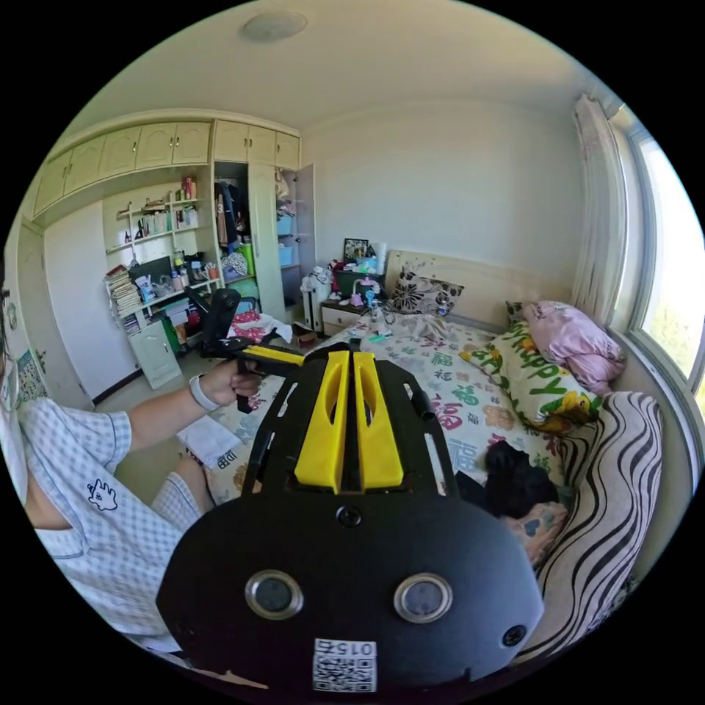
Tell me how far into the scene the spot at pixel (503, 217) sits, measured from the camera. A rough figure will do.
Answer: About 1.6 meters.
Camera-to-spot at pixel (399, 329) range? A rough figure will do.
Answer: About 2.0 meters.
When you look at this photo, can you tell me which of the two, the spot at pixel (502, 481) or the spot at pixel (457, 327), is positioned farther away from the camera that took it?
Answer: The spot at pixel (457, 327).
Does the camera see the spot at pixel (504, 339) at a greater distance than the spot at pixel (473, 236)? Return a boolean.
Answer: False
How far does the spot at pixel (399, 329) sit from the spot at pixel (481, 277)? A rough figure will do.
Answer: About 1.2 meters.
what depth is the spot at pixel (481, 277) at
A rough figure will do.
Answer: About 2.0 meters.
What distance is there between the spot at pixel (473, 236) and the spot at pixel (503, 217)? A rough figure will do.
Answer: About 0.4 meters.
